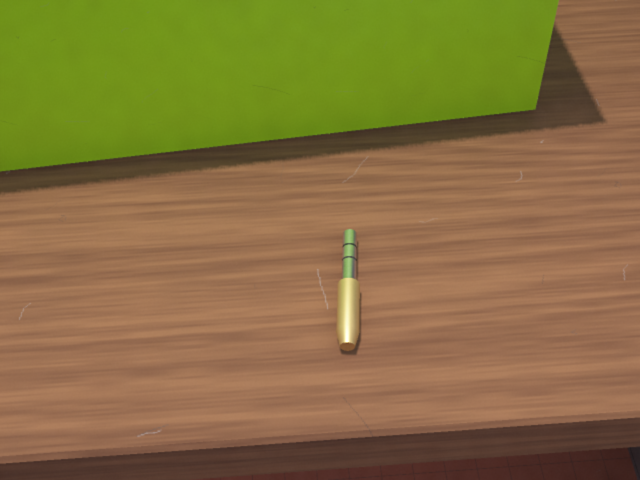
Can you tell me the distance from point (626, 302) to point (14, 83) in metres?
0.284

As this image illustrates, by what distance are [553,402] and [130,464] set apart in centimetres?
16.8

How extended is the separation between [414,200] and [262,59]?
0.096 meters

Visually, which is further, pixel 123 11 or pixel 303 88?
pixel 303 88

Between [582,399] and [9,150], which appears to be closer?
[582,399]

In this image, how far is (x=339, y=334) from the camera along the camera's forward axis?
400 millimetres

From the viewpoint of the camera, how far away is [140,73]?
1.443 ft

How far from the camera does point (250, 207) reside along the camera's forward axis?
45.6cm

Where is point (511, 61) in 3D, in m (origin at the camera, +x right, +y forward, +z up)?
(0.092, 0.470, 0.086)

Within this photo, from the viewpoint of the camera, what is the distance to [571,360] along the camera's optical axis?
1.313 feet

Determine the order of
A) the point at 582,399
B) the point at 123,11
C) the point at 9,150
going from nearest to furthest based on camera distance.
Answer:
the point at 582,399
the point at 123,11
the point at 9,150

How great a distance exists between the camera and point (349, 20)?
1.432ft

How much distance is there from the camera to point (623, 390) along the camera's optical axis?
0.391 metres

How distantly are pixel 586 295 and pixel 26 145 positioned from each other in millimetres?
265

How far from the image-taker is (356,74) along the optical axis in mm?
461

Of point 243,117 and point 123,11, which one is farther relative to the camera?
point 243,117

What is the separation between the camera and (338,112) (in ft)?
1.565

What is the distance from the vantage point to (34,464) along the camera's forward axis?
375mm

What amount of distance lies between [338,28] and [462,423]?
7.18 inches

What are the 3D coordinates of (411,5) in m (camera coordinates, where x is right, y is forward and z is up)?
(0.041, 0.436, 0.104)

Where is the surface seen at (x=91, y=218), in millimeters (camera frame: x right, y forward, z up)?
(-106, 452, 10)

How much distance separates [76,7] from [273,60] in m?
0.090

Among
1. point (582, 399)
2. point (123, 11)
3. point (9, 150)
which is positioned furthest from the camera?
point (9, 150)
